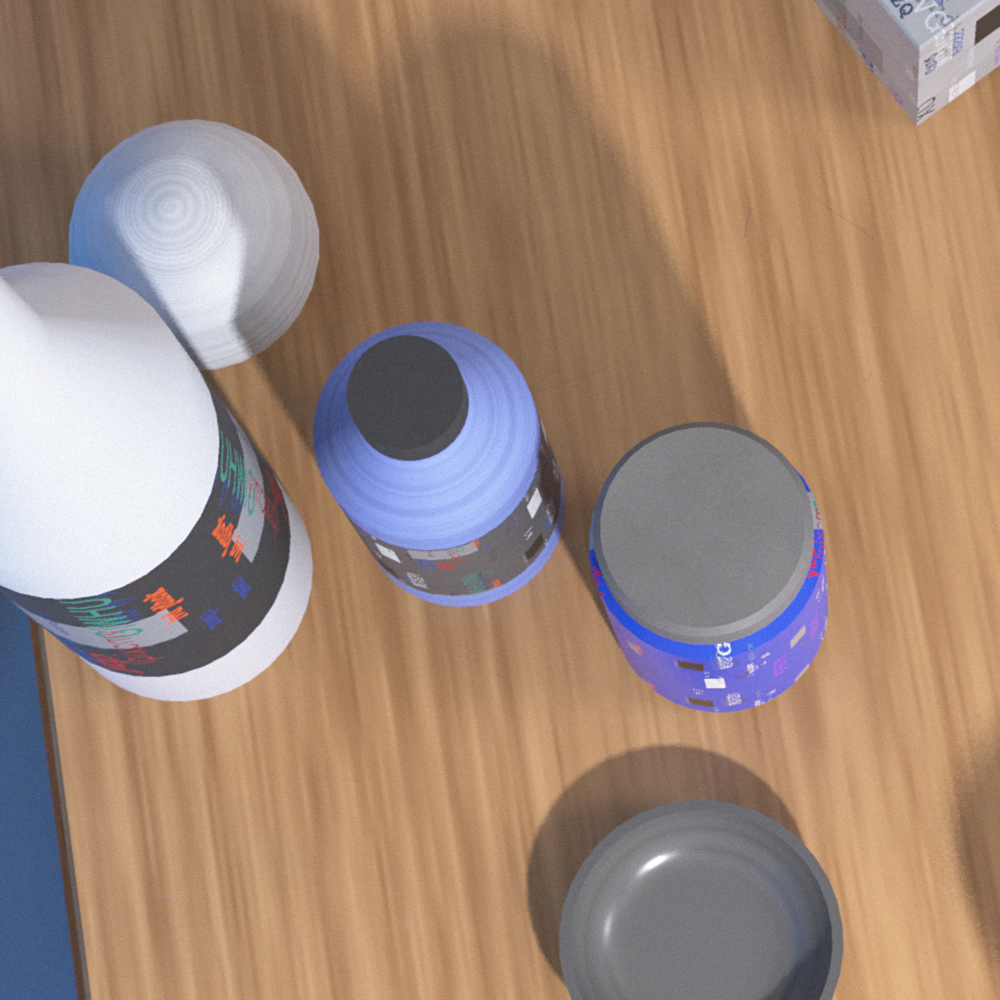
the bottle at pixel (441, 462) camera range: 90.8 centimeters.
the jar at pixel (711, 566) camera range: 89.6 centimeters.
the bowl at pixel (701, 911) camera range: 98.2 centimeters.
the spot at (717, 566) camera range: 89.6 centimeters.
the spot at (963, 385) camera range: 101.2 centimeters.
